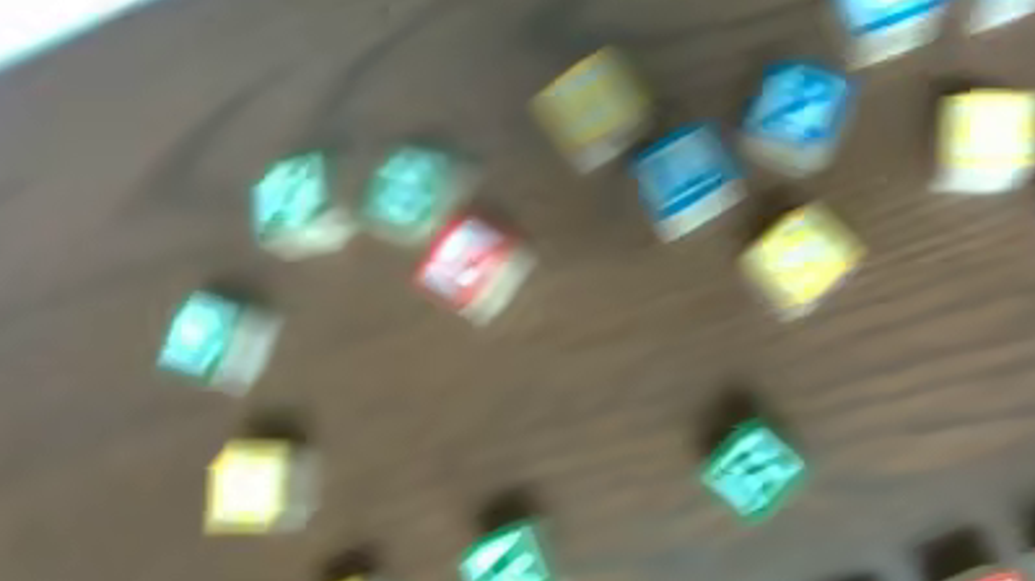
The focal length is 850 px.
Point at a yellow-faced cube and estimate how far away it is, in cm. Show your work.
Pixel: (802, 255)
Opposite edges: (772, 226), (831, 288)
Apparent size = √((831 − 772)² + (288 − 226)²) = 86 px
Actual size ≈ 3.4 cm
Distance = focal length × actual size ÷ apparent size = 850 × 3.4 ÷ 86 = 33.6 cm
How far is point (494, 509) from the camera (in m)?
0.37
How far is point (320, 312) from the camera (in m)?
0.39
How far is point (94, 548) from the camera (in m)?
0.39
